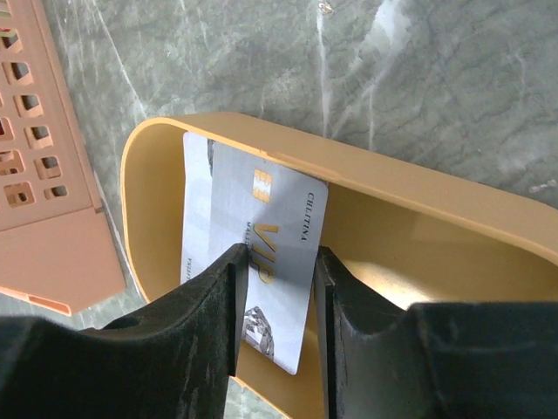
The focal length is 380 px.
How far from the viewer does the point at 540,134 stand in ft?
0.35

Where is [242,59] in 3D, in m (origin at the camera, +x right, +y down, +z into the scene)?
(-0.016, -0.066, 0.167)

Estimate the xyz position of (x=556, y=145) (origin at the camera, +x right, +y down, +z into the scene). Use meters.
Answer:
(0.080, -0.019, 0.105)

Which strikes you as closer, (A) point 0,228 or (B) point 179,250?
(B) point 179,250

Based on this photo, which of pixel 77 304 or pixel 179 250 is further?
pixel 77 304

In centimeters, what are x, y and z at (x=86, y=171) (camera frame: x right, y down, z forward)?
(-13.8, -2.7, 27.7)

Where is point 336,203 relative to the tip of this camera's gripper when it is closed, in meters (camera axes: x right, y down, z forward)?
(0.022, -0.020, 0.005)

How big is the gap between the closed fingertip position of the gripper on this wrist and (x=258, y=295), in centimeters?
1.9

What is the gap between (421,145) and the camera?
129mm

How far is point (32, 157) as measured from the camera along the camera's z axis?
0.829 ft

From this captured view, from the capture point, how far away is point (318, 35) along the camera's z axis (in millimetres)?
141

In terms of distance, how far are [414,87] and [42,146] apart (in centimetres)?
25.5

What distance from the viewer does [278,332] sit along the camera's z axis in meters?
0.15

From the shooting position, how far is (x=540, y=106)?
0.343ft

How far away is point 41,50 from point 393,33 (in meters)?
0.24

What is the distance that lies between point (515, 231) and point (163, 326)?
76 millimetres

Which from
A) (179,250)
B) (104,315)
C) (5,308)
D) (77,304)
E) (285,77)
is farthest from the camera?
(5,308)

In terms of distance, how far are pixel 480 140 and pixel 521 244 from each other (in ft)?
0.17

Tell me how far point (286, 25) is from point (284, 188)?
6.8 centimetres

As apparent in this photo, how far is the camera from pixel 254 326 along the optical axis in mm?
158

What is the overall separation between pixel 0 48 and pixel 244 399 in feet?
0.89

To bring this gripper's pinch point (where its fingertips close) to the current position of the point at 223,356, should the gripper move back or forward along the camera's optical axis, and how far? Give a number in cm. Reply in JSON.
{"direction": "back", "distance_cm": 5.2}

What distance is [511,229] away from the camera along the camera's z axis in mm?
81

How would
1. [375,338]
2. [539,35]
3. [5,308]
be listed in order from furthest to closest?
1. [5,308]
2. [539,35]
3. [375,338]

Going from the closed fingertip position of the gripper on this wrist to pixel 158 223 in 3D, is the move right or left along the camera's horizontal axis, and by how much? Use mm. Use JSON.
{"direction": "left", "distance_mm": 60}

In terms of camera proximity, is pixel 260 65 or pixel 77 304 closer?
pixel 260 65

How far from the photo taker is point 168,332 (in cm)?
6.6
